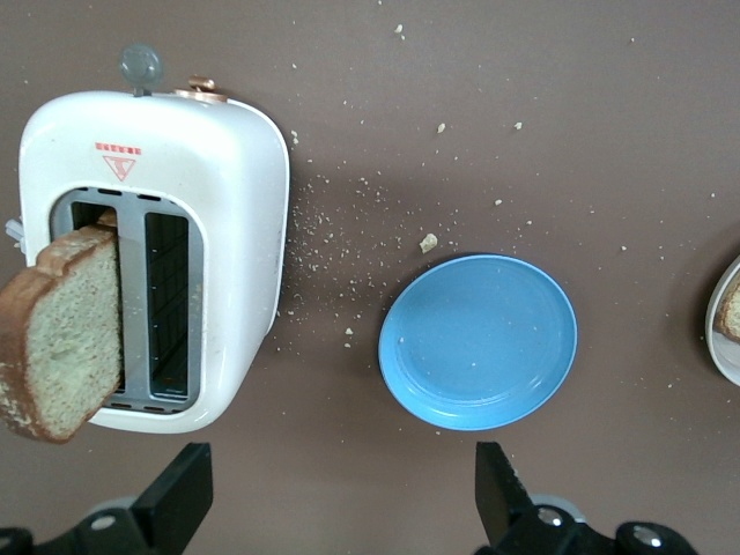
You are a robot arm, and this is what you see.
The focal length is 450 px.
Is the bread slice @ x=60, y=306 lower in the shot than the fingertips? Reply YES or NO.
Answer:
NO.
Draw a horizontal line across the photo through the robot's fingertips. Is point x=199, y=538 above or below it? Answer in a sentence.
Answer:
Point x=199, y=538 appears below the robot's fingertips in the photo.
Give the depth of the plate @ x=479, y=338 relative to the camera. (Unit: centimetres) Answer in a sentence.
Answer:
The distance between the lens and the plate @ x=479, y=338 is 46.1 centimeters.
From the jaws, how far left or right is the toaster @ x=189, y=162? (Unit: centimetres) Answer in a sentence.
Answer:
The lateral offset of the toaster from the gripper fingertips is 9.1 centimeters left.
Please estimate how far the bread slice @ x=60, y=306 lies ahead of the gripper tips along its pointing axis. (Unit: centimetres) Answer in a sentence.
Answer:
Along where the gripper points, the separation between its tips and the bread slice @ x=60, y=306 is 6.5 centimeters.
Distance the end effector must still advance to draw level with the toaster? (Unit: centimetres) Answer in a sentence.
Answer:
To be level with the toaster, the gripper must still advance 9.1 centimeters.
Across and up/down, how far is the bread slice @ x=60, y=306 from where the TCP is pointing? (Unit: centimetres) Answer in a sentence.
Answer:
Centering the claw on the bread slice @ x=60, y=306 means moving it 14.9 centimeters left and 4.4 centimeters up.
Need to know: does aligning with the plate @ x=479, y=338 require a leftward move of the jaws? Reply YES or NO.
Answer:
NO.
